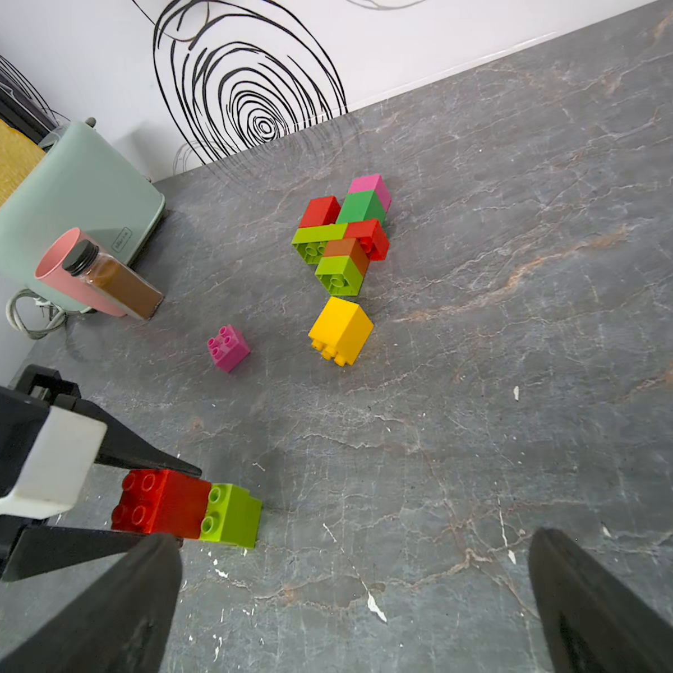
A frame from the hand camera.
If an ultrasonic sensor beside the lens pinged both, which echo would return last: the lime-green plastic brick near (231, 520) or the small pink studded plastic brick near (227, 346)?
The small pink studded plastic brick.

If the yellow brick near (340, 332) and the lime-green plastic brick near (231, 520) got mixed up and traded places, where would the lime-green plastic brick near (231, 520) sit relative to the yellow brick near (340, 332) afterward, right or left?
Right.

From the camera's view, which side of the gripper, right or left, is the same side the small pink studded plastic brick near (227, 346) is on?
Left.

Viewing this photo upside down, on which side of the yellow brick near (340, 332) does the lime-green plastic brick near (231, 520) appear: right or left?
Right.

